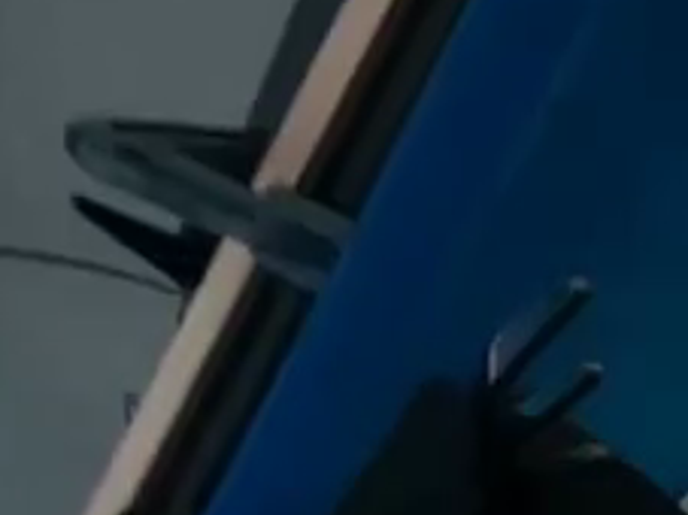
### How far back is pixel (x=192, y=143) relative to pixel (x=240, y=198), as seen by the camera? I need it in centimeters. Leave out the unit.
4.7

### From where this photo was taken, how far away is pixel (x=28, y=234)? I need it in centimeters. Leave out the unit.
145.8

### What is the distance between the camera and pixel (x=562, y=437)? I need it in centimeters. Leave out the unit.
9.0

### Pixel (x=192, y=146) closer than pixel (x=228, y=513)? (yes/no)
No

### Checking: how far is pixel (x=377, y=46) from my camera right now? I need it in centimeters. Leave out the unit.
28.6

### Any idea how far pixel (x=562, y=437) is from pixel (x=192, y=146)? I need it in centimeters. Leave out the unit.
25.3

